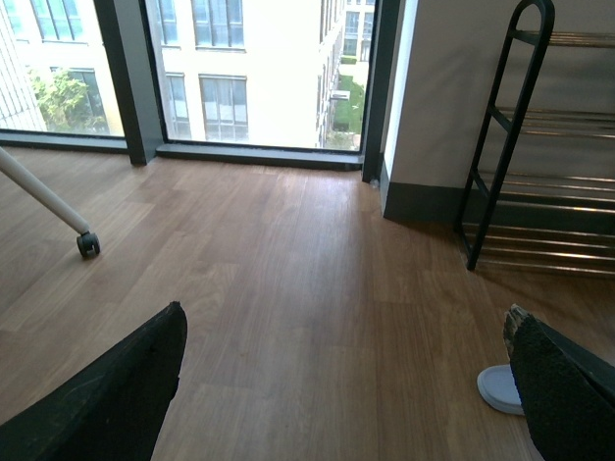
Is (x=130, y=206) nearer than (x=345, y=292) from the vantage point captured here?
No

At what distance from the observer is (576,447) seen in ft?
0.24

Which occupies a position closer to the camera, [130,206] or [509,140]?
[509,140]

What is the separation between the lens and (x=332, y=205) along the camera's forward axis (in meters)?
1.19

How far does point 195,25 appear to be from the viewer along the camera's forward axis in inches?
57.06

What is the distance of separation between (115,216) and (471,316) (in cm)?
99.1

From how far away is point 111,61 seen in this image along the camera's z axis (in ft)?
4.36

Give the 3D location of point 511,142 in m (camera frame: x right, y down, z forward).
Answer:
(0.395, -0.170, 0.755)

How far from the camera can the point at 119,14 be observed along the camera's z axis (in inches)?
49.49

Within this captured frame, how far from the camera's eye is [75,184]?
1330 millimetres

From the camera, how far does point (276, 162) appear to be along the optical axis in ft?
4.85

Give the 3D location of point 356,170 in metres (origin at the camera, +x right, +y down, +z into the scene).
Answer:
(0.178, -0.219, 1.430)

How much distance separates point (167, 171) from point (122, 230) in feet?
1.33

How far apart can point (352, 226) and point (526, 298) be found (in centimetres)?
45.5

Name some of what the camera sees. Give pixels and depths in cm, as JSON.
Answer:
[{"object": "black caster", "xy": [87, 246], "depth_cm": 95.9}]

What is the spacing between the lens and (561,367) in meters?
0.08

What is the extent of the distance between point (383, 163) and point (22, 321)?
1074mm

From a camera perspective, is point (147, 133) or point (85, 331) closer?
point (85, 331)
